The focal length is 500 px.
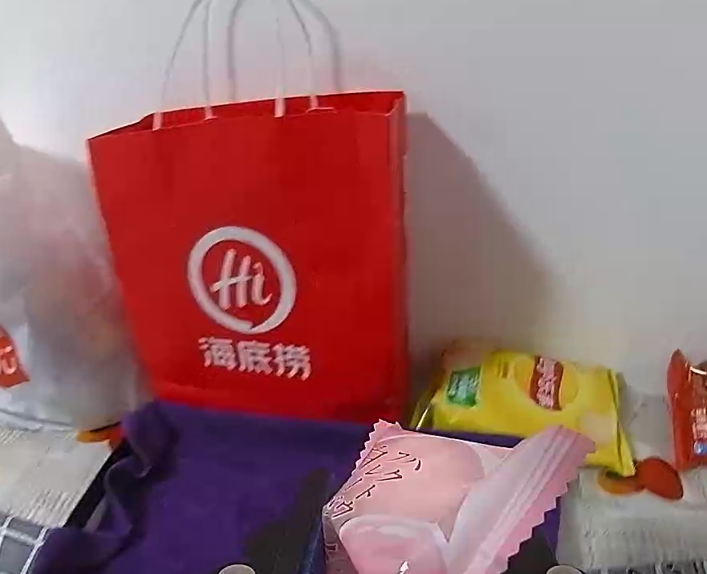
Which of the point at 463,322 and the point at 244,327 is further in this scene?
the point at 463,322

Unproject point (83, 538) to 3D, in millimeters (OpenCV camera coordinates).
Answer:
(-201, 171, 286)

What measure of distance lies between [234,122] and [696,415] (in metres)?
0.441

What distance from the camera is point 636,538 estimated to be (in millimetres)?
289

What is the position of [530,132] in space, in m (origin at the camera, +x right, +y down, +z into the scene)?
(0.136, -0.126, 0.362)

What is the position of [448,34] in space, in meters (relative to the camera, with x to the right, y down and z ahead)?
(0.066, -0.194, 0.337)

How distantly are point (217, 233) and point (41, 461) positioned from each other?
293 mm

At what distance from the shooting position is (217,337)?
37.9cm

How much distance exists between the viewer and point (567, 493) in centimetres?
33.9

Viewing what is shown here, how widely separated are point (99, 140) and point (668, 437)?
54.5 centimetres

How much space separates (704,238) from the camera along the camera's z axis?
0.365m

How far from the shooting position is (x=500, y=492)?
7.7 centimetres

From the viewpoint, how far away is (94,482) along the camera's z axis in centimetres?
32.7

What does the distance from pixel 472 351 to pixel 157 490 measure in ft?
0.986

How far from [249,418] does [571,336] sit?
0.304 metres

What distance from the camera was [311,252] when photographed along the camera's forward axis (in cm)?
32.5

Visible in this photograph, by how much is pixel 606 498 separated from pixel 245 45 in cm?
46.5

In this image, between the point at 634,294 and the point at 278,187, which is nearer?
the point at 278,187

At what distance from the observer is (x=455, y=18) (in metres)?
0.329

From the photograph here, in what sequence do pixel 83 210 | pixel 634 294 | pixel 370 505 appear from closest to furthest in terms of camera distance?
pixel 370 505 < pixel 634 294 < pixel 83 210

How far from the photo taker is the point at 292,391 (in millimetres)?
383

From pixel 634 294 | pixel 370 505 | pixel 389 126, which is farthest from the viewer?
pixel 634 294
